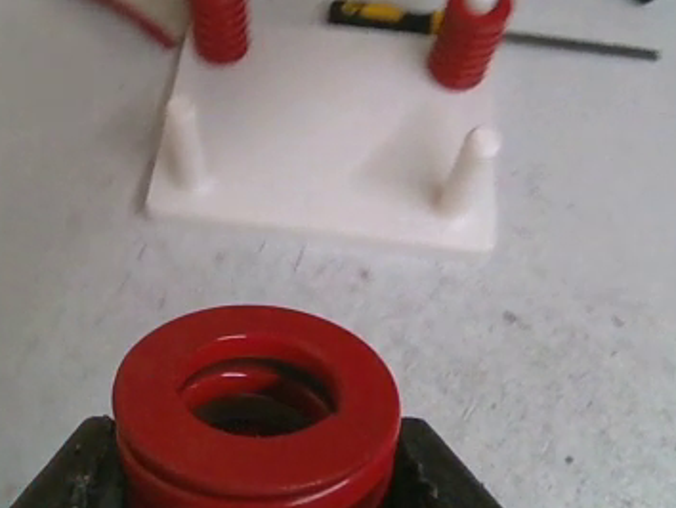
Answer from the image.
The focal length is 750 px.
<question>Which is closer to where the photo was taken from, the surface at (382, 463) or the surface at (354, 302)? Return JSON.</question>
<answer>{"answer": "surface at (382, 463)"}</answer>
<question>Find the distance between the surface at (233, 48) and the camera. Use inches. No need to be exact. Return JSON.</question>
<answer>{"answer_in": 14}</answer>
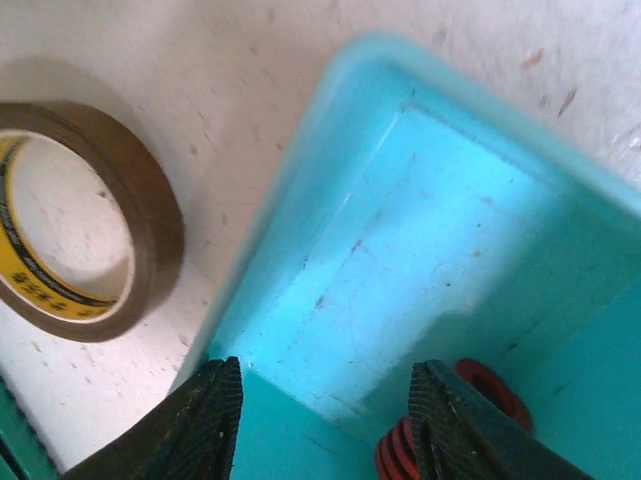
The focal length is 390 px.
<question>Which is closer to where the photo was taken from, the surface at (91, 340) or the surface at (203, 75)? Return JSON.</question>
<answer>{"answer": "surface at (203, 75)"}</answer>
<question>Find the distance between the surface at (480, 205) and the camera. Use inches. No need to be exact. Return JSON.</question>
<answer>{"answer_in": 5}</answer>
